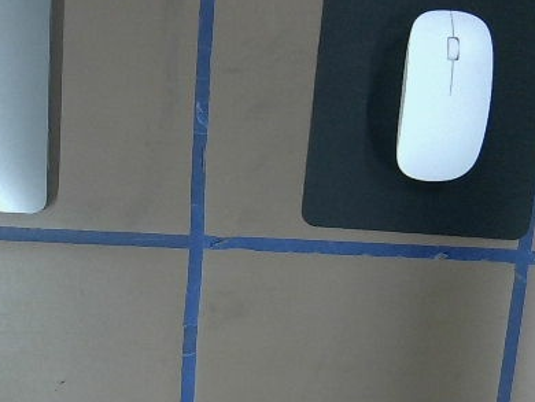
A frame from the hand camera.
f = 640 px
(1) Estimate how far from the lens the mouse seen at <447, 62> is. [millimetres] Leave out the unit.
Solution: 418
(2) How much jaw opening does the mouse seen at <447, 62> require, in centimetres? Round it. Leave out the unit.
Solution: 6
